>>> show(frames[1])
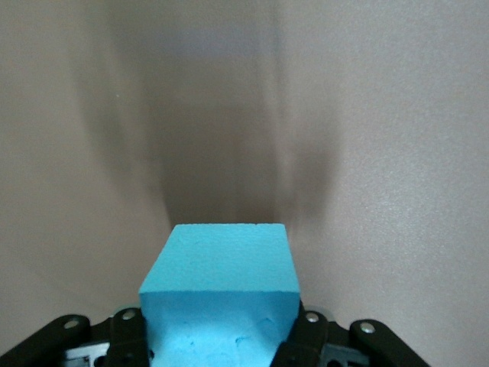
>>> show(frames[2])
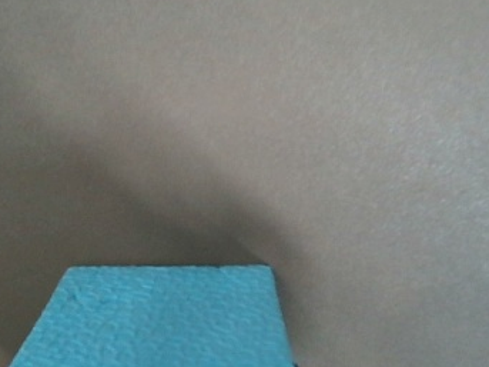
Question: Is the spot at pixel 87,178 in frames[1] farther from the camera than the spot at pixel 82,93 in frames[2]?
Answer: yes

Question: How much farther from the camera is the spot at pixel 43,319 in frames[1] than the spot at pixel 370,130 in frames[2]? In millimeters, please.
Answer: 97 mm

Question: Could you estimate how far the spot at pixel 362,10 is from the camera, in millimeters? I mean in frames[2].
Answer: 140 mm

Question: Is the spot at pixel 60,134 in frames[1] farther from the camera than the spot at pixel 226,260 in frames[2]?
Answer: yes

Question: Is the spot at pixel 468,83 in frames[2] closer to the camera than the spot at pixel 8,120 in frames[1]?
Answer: yes

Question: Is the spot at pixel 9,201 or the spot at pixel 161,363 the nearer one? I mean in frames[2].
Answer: the spot at pixel 161,363

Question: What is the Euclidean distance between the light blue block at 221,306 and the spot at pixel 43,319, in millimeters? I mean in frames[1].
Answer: 225 mm

